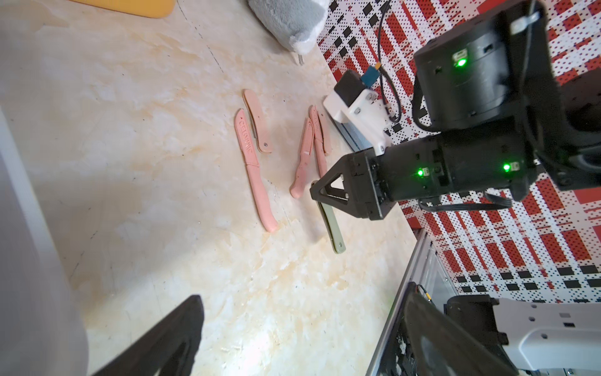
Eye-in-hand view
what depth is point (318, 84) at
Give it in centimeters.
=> About 48.6 cm.
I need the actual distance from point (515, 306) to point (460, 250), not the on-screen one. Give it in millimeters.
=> About 331 mm.
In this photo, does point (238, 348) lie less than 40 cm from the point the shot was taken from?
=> Yes.
